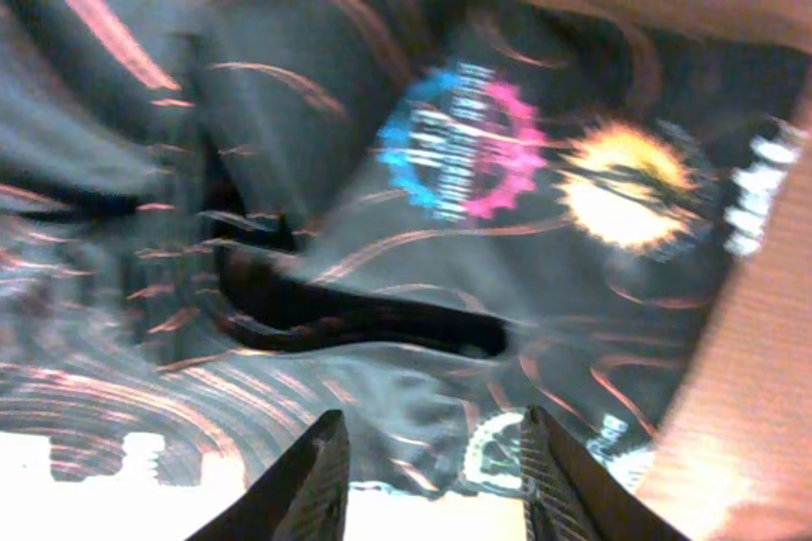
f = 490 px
Q1. Given that the sun emblem won't move, must the black garment @ 411,182 go left or right to reach it?
A1. right

Q2. Does moving the gripper forward 0.056 m result in the fingertips stopping short of the black garment @ 411,182? Reply YES or NO.
A2. YES

